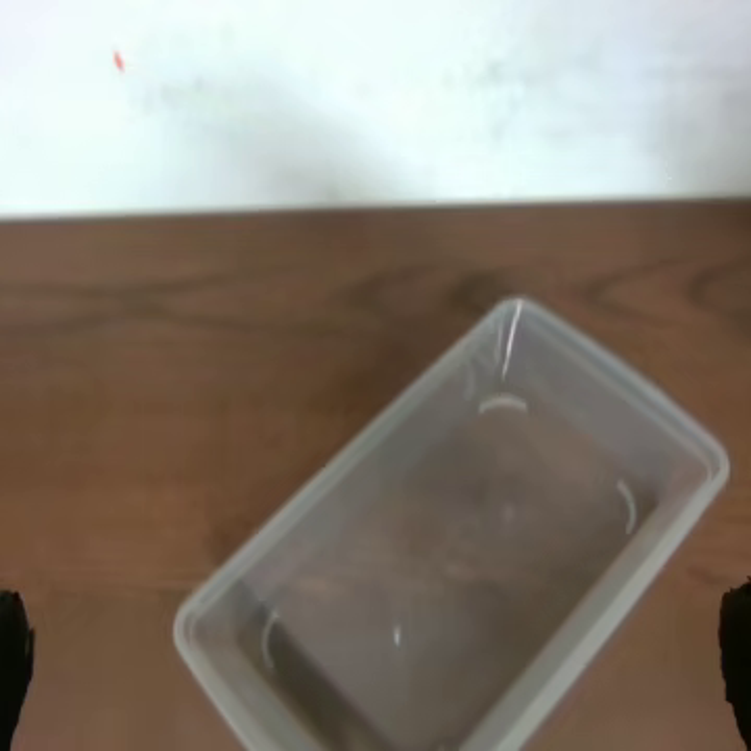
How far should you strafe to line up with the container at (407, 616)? Around 0.7 centimeters to the right.
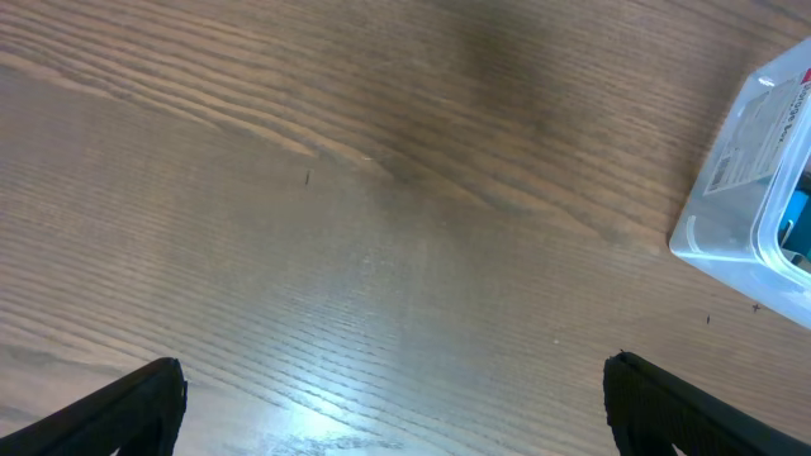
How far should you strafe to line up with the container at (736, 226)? Around 19.7 centimeters to the right.
